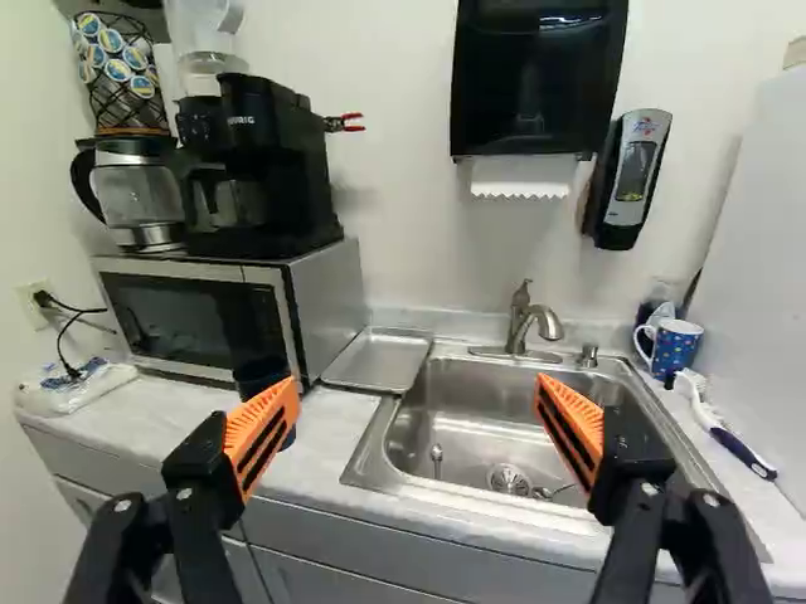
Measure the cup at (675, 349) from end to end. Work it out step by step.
True span: about 12.0 cm
Edges: (660, 322), (685, 367)
Span in pixels = sqrt((685 - 660)^2 + (367 - 322)^2) = 51 px
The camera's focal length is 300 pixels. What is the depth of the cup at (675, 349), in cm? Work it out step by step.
Depth = focal length * true span / span in pixels = 300 * 12.0 / 51 = 70.6 cm
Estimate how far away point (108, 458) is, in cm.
59.8
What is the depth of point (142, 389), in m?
0.740
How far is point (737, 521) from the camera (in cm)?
9.2
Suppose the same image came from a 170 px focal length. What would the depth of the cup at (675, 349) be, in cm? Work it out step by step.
Depth = focal length * true span / span in pixels = 170 * 12.0 / 51 = 40.0 cm
